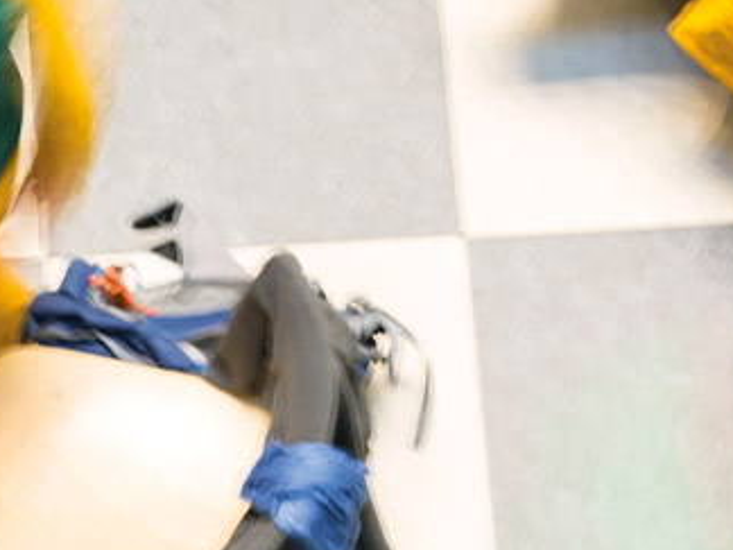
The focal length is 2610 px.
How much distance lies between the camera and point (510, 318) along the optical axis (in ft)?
12.8

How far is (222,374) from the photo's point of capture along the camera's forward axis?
3.35 metres

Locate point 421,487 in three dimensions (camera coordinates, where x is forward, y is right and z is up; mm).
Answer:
(3776, 75, -304)

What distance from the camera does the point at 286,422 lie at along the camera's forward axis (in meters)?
2.95

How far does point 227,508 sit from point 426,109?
102cm

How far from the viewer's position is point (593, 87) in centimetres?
406

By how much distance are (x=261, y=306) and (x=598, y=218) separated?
0.93 m

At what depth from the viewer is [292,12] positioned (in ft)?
13.4

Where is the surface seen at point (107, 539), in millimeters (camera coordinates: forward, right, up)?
(3183, -318, -322)

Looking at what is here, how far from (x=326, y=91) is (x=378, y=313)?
0.40 metres

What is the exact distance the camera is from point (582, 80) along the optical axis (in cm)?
406

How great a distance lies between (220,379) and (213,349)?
7.3 inches

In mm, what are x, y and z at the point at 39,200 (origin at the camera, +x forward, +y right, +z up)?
(3142, -398, 90)

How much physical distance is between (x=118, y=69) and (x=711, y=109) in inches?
35.9

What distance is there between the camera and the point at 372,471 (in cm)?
378

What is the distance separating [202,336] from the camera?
3.61 metres

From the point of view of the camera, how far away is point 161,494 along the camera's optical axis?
320 cm
